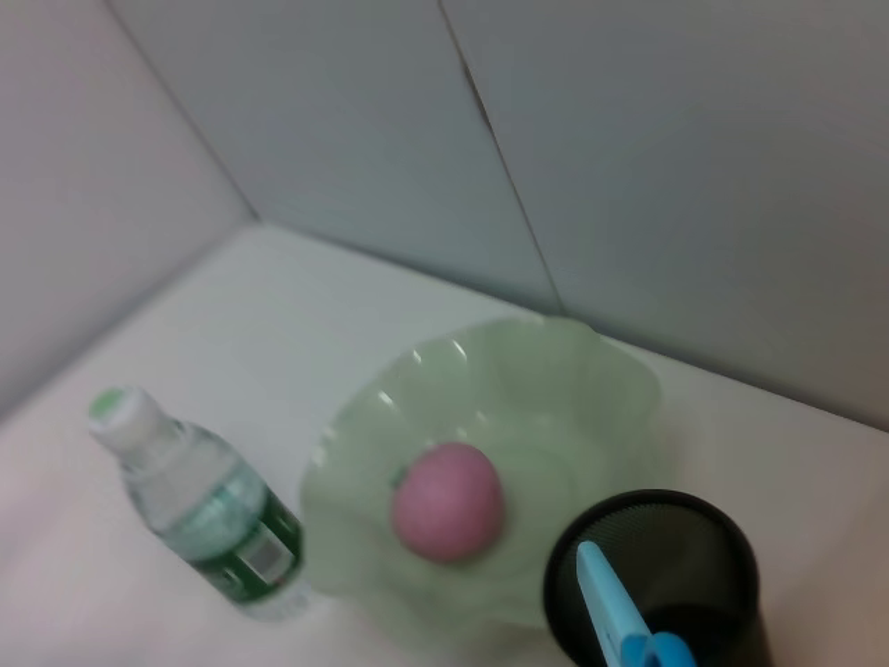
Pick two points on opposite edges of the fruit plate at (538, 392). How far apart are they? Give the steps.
Actual size ≈ 20.5 cm
Edge pixels: (370, 616), (580, 324)
Size in pixels = √((580 − 370)² + (616 − 324)²) = 360 px
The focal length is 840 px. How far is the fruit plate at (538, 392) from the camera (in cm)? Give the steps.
Depth = focal length × actual size ÷ size in pixels = 840 × 20.5 ÷ 360 = 47.8 cm
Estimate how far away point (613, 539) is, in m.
0.362
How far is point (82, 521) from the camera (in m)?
0.631
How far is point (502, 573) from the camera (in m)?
0.468
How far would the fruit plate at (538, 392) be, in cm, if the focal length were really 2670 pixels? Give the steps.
Depth = focal length × actual size ÷ size in pixels = 2670 × 20.5 ÷ 360 = 152.0 cm
